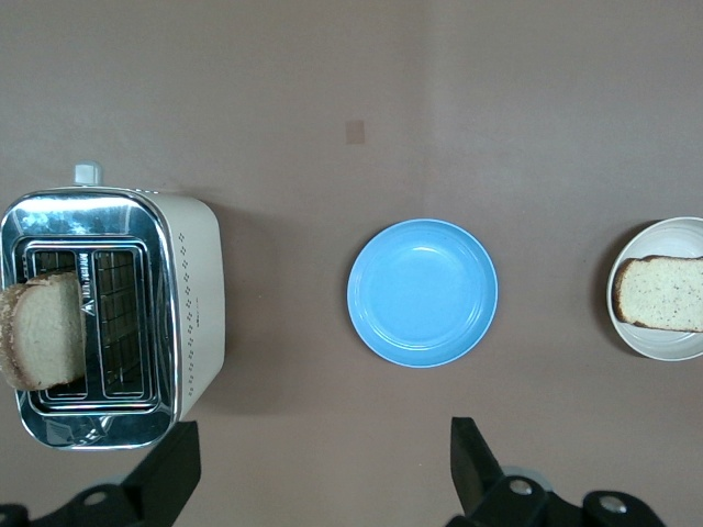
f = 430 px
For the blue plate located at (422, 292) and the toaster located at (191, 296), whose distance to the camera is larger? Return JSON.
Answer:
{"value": "blue plate"}
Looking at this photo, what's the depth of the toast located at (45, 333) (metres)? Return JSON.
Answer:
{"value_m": 0.368}
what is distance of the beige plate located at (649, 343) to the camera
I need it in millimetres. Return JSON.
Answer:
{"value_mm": 586}
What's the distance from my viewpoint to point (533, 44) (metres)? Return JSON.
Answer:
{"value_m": 0.543}
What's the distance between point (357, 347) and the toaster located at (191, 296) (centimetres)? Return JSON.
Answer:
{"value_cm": 24.3}
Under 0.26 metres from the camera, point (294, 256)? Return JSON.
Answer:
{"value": false}
